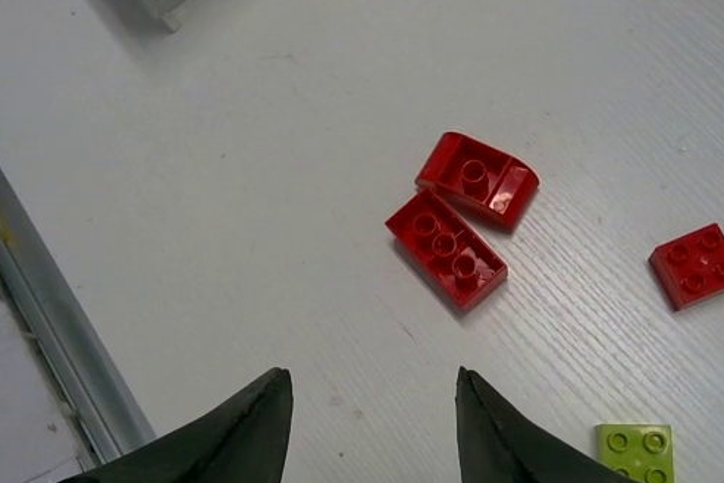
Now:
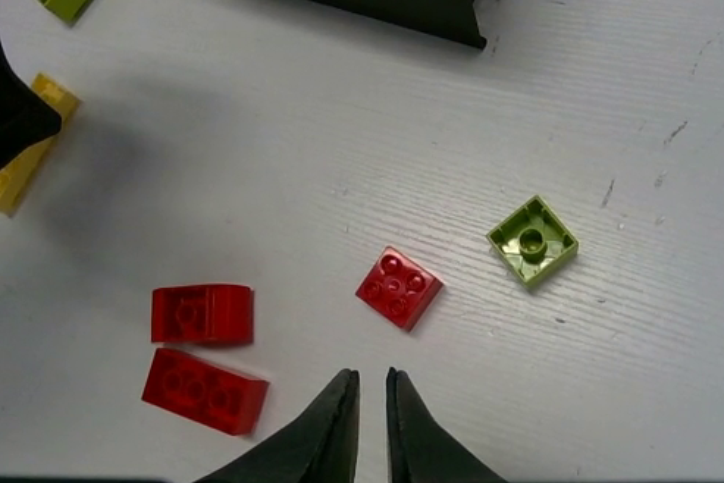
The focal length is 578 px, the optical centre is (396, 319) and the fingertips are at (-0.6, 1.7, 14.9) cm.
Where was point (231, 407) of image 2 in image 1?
[472, 277]
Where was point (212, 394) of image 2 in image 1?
[459, 256]
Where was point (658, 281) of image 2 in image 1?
out of view
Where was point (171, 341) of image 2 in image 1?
[443, 187]
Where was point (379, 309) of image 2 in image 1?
[673, 274]
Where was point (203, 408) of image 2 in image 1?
[444, 264]
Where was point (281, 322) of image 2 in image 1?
[550, 230]
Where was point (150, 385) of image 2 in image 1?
[400, 215]
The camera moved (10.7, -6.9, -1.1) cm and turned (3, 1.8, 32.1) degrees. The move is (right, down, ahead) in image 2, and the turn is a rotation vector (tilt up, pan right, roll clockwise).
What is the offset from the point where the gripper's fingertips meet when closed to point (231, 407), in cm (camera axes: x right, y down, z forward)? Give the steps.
Match in image 1: (472, 277)
Lens distortion: small
With the camera's turn undone = (472, 277) rotated by (-3, -1.8, -32.1) degrees = (429, 277)
Shift in x = 429 − 231 = 198 px
Pixels from centre = 429 − 396 = 33 px
Depth = (focal length × move right − pixels from centre × move ahead) / shift = (578 × 10.7 − 33 × (-1.1)) / 198 = (6184.6 − (-36.3)) / 198 = 6220.9 / 198 = 31.4 cm
Right of the camera = (x − centre x) × depth / focal length = (231 − 396) × 31.4 / 578 = -9.0 cm
Down from the camera = (y − centre y) × depth / focal length = (407 − 319) × 31.4 / 578 = 4.8 cm
From the fingertips = (right, down, depth) − fingertips = (-9.0, 4.8, 31.4) − (-0.6, 1.7, 14.9) = (-8.4, 3.1, 16.5) cm
Would closing now pinch that exact spot? no
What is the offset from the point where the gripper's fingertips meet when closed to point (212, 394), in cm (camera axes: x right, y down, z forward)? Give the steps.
Match in image 1: (459, 256)
Lens distortion: small
With the camera's turn undone = (459, 256) rotated by (-3, -1.8, -32.1) degrees = (407, 266)
Shift in x = 407 − 212 = 195 px
Pixels from centre = 407 − 396 = 11 px
Depth = (focal length × move right − pixels from centre × move ahead) / shift = (578 × 10.7 − 11 × (-1.1)) / 195 = (6184.6 − (-12.1)) / 195 = 6196.7 / 195 = 31.8 cm
Right of the camera = (x − centre x) × depth / focal length = (212 − 396) × 31.8 / 578 = -10.1 cm
Down from the camera = (y − centre y) × depth / focal length = (394 − 319) × 31.8 / 578 = 4.1 cm
From the fingertips = (right, down, depth) − fingertips = (-10.1, 4.1, 31.8) − (-0.6, 1.7, 14.9) = (-9.5, 2.4, 16.9) cm
Would closing now pinch that exact spot? no
